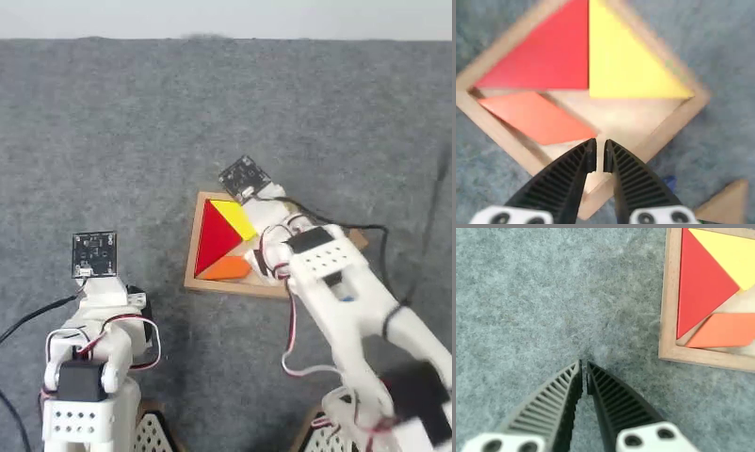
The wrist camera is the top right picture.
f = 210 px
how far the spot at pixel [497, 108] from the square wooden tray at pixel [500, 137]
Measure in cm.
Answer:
1.8 centimetres
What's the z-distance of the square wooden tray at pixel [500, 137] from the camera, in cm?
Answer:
13.3 centimetres
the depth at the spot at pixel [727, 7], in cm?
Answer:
15.1 centimetres
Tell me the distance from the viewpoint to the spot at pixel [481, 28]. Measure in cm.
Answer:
13.6 centimetres
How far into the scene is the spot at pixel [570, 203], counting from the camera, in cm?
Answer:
8.6 centimetres
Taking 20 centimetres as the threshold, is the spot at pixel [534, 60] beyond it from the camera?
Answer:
no
